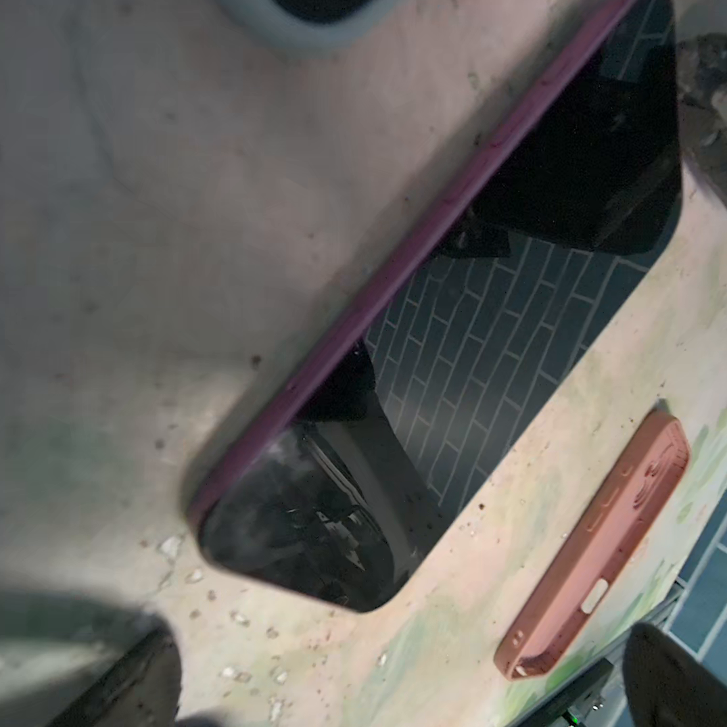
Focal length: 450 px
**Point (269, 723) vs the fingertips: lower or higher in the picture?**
lower

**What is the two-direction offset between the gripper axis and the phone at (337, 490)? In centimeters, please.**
left: 1.3 / up: 2.1

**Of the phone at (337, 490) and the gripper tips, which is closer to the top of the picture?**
the phone at (337, 490)

